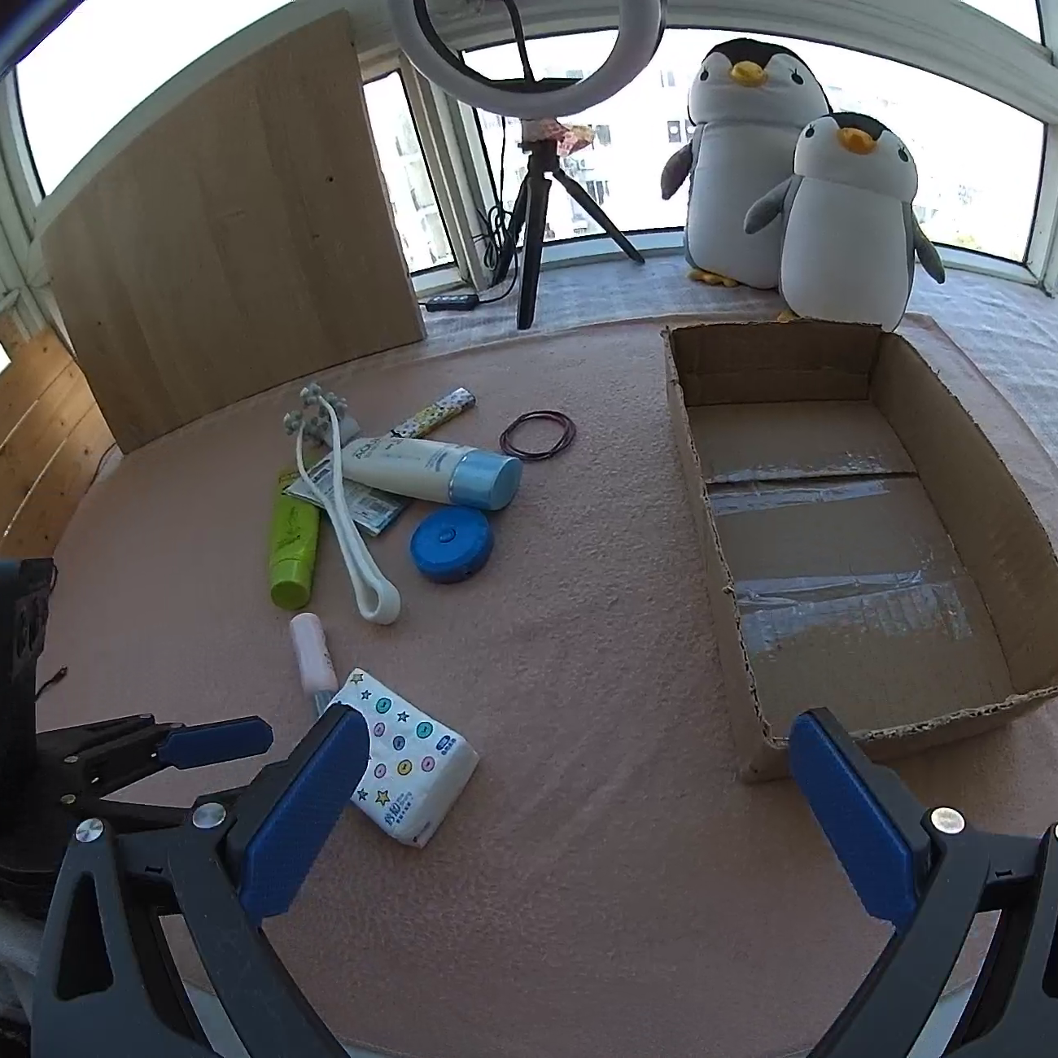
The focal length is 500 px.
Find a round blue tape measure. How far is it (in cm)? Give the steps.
Location: (450, 545)
Endpoints: (414, 563), (489, 525)
Apparent size = sqrt((489 - 414)**2 + (563 - 525)**2) = 84 px
Physical size ~ 4.9 cm
Depth = focal length * physical size / apparent size = 500 * 4.9 / 84 = 29.2 cm
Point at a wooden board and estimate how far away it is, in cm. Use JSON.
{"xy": [229, 259], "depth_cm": 37.9}
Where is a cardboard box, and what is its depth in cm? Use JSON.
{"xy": [884, 574], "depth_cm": 23.5}
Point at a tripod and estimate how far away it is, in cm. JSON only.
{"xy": [531, 203], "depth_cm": 39.2}
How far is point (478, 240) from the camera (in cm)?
47.4
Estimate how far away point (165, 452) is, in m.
0.486
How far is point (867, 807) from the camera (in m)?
0.069
